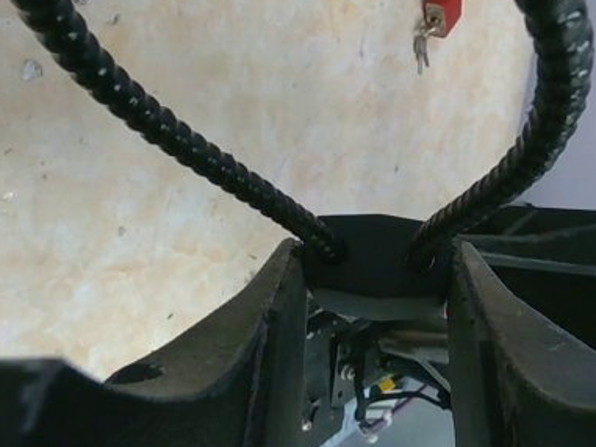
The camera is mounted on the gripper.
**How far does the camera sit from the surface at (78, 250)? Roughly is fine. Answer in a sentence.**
It's roughly 300 millimetres from the lens.

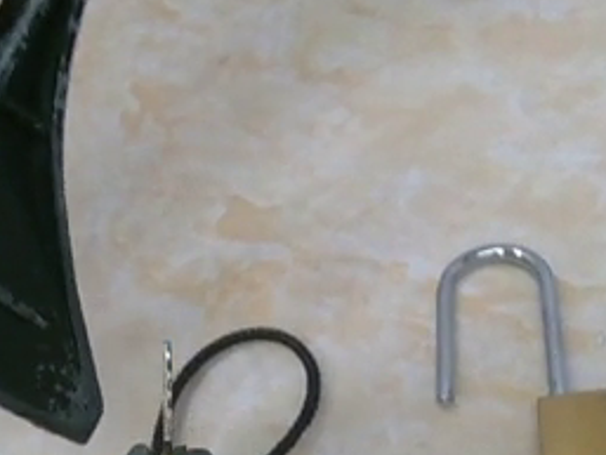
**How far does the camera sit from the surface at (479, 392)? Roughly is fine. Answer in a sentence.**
It's roughly 352 millimetres from the lens.

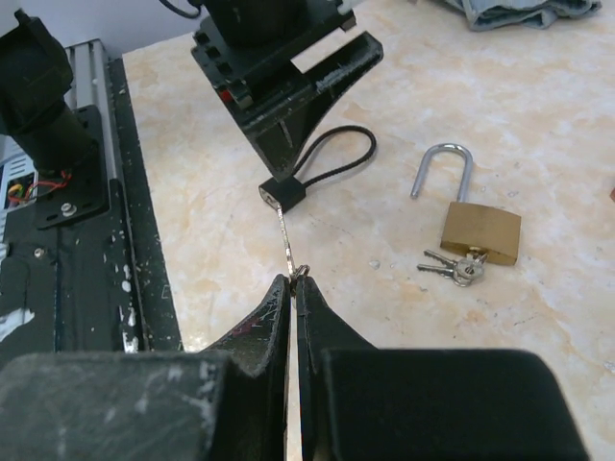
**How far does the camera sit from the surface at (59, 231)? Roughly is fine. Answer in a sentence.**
It's roughly 365 millimetres from the lens.

